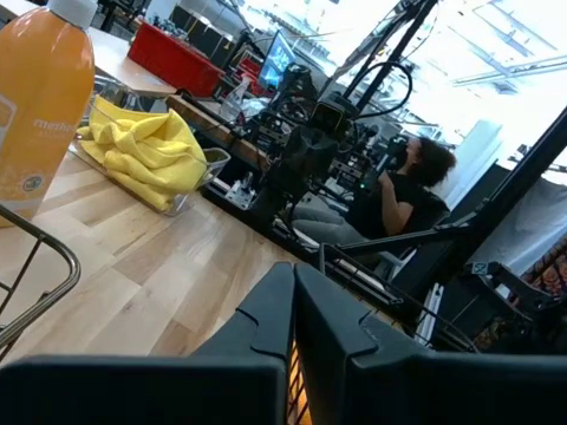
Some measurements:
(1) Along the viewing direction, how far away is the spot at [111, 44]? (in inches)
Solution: The spot at [111, 44] has a depth from the camera of 86.7 inches.
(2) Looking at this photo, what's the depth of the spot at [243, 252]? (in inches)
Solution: The estimated depth of the spot at [243, 252] from the camera is 25.7 inches.
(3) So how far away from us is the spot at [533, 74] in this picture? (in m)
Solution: From where the picture was taken, the spot at [533, 74] is about 4.645 meters away.
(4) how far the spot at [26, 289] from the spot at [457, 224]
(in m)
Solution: The distance from the spot at [26, 289] to the spot at [457, 224] is 0.720 meters.
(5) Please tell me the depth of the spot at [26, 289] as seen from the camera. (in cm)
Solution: From the viewpoint of this photo, the spot at [26, 289] is 31.5 centimeters away.
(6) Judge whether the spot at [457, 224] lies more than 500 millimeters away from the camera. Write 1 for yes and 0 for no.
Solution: 1
